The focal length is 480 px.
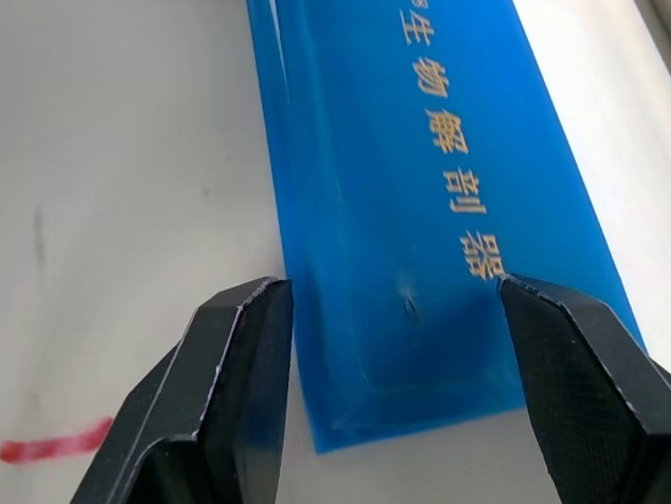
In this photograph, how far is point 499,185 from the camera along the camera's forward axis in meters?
0.118

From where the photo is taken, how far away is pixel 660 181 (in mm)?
165

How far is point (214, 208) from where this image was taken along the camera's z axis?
114 mm

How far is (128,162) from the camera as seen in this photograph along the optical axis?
115 millimetres

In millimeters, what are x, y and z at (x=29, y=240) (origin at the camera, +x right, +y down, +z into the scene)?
(-65, -2, 103)

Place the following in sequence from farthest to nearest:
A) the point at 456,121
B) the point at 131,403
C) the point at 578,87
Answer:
the point at 578,87
the point at 456,121
the point at 131,403

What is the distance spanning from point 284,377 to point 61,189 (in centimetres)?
6.7

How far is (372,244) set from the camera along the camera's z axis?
0.103 metres

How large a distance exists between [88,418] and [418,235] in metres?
0.076

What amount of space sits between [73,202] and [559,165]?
0.122 meters

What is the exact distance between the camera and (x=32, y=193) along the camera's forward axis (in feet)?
0.350

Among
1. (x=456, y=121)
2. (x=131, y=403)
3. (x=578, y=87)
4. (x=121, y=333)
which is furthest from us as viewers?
(x=578, y=87)

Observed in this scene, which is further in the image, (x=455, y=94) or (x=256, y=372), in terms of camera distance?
(x=455, y=94)

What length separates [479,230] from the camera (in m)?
0.110

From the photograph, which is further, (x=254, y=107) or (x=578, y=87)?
(x=578, y=87)

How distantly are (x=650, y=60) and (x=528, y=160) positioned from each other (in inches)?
4.61

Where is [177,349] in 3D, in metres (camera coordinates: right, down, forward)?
(-0.022, 0.013, 0.066)

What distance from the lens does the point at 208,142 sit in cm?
12.1

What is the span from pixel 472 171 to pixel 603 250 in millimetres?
42

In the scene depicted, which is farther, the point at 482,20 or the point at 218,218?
the point at 482,20

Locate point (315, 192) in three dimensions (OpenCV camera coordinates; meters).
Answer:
(-0.004, -0.013, 0.109)

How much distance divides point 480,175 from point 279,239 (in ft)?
0.168

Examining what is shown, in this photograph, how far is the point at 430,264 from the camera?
4.04 inches
